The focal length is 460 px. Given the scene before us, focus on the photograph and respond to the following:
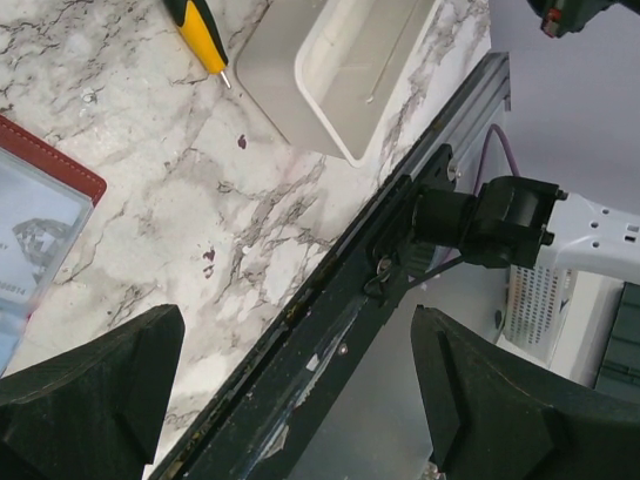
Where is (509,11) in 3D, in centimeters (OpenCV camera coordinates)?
(25.1, -30.4, 62.1)

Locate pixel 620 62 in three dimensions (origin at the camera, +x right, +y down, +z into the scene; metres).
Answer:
(0.384, -0.226, 0.595)

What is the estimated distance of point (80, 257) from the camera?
23.8cm

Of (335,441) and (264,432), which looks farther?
(335,441)

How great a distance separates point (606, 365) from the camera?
2332 millimetres

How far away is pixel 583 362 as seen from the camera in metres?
2.416

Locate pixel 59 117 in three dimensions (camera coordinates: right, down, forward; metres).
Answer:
(-0.124, -0.058, 0.218)

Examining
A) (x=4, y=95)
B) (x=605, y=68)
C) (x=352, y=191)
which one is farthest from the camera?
(x=605, y=68)

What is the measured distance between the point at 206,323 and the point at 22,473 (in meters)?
0.253

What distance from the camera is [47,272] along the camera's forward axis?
21.7 centimetres

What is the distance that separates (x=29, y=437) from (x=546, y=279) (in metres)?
0.947

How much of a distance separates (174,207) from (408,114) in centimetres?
30.0

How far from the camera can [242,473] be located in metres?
0.380

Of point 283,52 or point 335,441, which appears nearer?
point 283,52

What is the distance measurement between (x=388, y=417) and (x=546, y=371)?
556 mm

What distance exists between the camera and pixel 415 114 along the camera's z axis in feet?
1.649

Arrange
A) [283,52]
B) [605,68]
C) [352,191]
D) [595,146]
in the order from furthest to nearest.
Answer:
[595,146] → [605,68] → [352,191] → [283,52]

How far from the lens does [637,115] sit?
627 millimetres

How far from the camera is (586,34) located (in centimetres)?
59.4

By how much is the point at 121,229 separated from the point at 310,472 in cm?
34.3

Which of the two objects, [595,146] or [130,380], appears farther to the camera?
[595,146]

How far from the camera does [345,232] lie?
43.8cm

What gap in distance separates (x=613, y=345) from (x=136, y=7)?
2.785 meters
